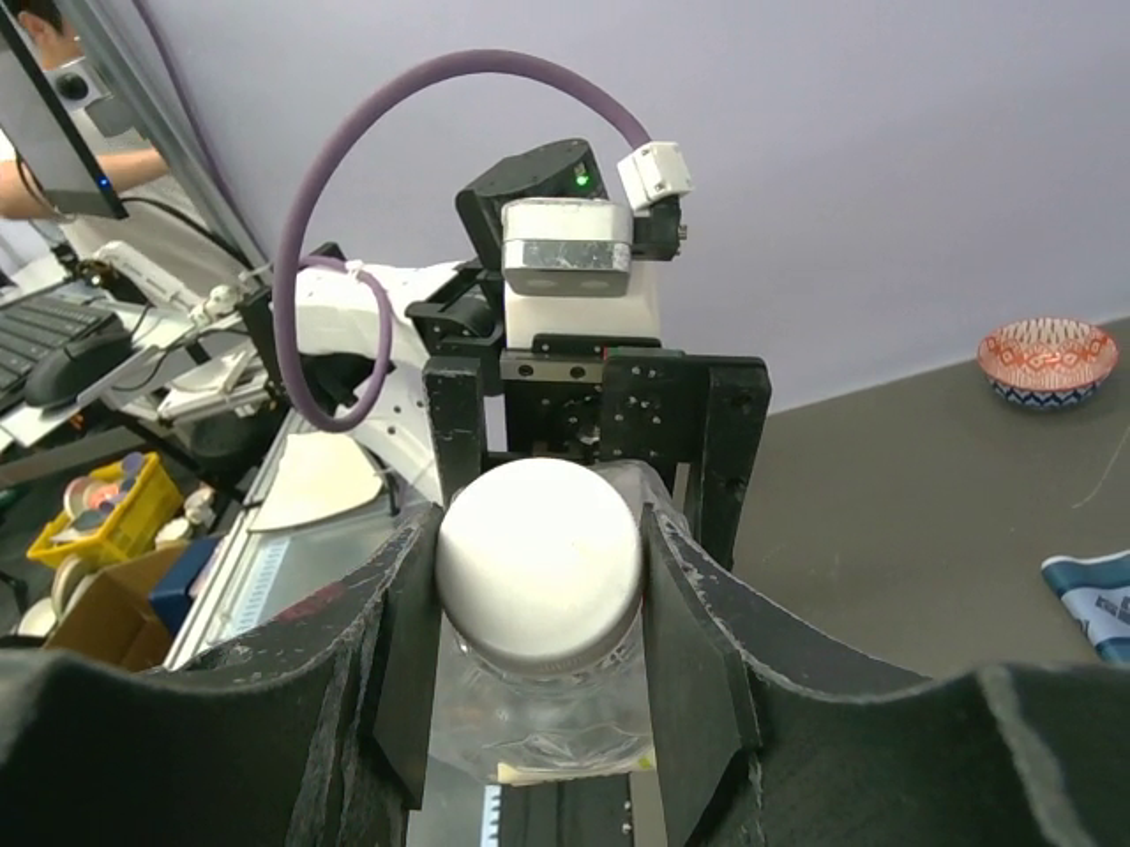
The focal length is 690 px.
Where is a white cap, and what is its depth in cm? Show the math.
Location: (539, 556)
Opposite edges: (539, 459), (539, 674)
Size in pixels = 674 - 459 = 215 px
True size ≈ 4.1 cm
Distance from the camera = focal length × true size / size in pixels = 690 × 4.1 / 215 = 13.2 cm
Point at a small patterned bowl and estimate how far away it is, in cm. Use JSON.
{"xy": [1046, 362], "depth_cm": 70.9}
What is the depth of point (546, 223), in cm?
22.0
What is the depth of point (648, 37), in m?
0.64
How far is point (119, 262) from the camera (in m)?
1.25
